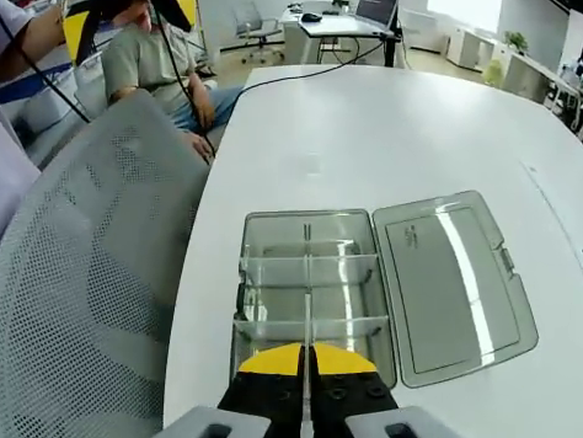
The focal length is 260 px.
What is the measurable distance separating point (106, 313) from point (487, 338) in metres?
0.338

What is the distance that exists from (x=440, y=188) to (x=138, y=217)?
39.4 centimetres

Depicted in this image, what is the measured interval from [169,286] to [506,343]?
33.9 cm

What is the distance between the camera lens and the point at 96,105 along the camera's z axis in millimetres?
878

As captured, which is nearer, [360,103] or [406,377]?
[406,377]

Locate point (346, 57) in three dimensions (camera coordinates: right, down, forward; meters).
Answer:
(0.608, -1.852, 2.500)

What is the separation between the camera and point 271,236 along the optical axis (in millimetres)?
263

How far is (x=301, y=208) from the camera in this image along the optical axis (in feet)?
1.015

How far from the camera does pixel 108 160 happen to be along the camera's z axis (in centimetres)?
24.2

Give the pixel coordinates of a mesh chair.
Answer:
(87, 299)

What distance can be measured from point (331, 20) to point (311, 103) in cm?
66.9

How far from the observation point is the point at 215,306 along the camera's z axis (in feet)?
0.771

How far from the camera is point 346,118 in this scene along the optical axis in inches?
17.55

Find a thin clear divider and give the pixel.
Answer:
[308,311]

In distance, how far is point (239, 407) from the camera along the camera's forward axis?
61 mm

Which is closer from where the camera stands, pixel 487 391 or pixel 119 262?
pixel 487 391

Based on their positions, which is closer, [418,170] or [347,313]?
[347,313]

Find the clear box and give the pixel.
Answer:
(309, 252)

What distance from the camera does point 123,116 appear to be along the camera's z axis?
257 millimetres

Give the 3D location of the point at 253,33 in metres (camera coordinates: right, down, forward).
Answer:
(-0.560, -2.709, 3.059)
